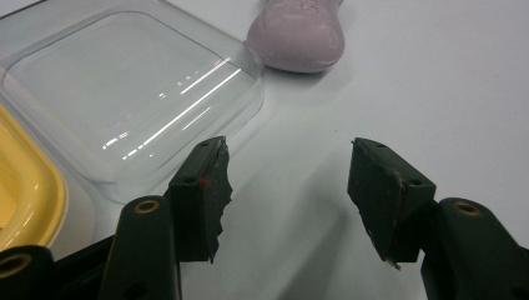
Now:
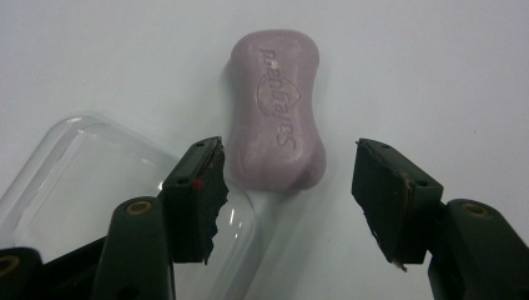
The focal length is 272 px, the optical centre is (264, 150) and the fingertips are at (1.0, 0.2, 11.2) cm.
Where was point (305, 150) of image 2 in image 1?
[326, 18]
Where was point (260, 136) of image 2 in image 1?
[285, 1]
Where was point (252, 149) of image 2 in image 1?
[276, 7]
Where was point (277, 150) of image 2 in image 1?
[300, 12]
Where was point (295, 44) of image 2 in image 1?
out of view
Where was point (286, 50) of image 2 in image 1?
out of view
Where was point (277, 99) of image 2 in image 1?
out of view
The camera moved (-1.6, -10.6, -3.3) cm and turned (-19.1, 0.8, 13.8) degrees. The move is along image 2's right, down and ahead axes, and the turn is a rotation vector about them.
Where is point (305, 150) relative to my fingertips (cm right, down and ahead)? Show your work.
In image 1: (326, 18)
Lens distortion: small
Corrected for the turn = (326, 18) rotated by (19.1, -0.8, -13.8) degrees = (283, -136)
Parallax in y = -136 − 150 = -286 px
Pixels from centre = -136 − 150 = -286 px
Depth = (focal length × move down − pixels from centre × move ahead) ÷ parallax = (272 × (-10.6) − (-286) × (-3.3)) ÷ (-286) = (-2883.2 − 943.8) ÷ (-286) = -3827 ÷ (-286) = 13.4 cm
Right of the camera = (x − centre x) × depth ÷ focal length = (305 − 264) × 13.4 ÷ 272 = 2.0 cm
Down from the camera = (y − centre y) × depth ÷ focal length = (150 − 150) × 13.4 ÷ 272 = 0.0 cm
Offset = (right, down, depth) − fingertips = (2.0, 0.0, 13.4) − (1.0, 0.2, 11.2) = (1.0, -0.2, 2.2) cm
Is that point where the fingertips would close? no
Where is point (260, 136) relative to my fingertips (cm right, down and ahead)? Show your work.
In image 1: (285, 1)
Lens distortion: small
Corrected for the turn = (285, 1) rotated by (19.1, -0.8, -13.8) degrees = (227, -150)
Parallax in y = -150 − 136 = -286 px
Pixels from centre = -150 − 150 = -300 px
Depth = (focal length × move down − pixels from centre × move ahead) ÷ parallax = (272 × (-10.6) − (-300) × (-3.3)) ÷ (-286) = (-2883.2 − 990) ÷ (-286) = -3873.2 ÷ (-286) = 13.5 cm
Right of the camera = (x − centre x) × depth ÷ focal length = (260 − 264) × 13.5 ÷ 272 = -0.2 cm
Down from the camera = (y − centre y) × depth ÷ focal length = (136 − 150) × 13.5 ÷ 272 = -0.7 cm
Offset = (right, down, depth) − fingertips = (-0.2, -0.7, 13.5) − (1.0, 0.2, 11.2) = (-1.2, -0.9, 2.3) cm
Is that point where the fingertips would close? no
